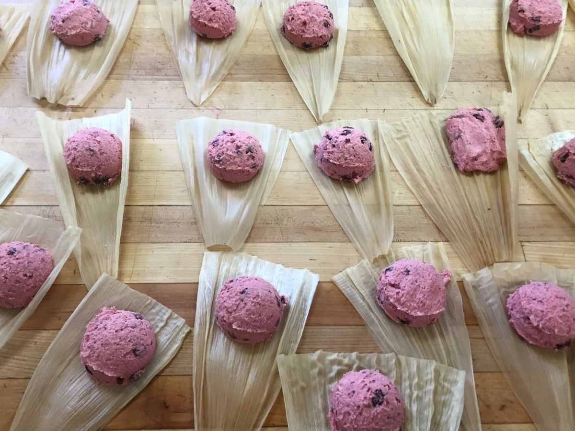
camera range to the pink dough with dark specks at (117,346): 492 millimetres
the dried corn husk at (89,198) camera distance: 562 millimetres
pixel (231,59) distance to camera: 636 millimetres
